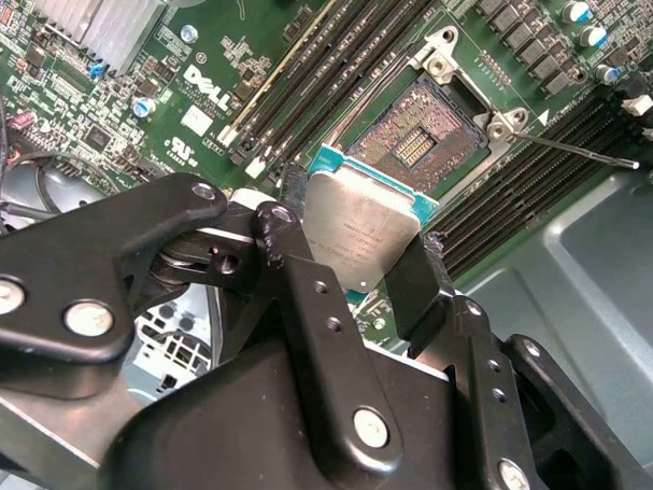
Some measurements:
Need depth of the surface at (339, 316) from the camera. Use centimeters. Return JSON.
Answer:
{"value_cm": 8.2}
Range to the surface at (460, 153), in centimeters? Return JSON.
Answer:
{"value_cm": 22.7}
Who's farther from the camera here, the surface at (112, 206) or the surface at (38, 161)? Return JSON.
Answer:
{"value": "surface at (38, 161)"}
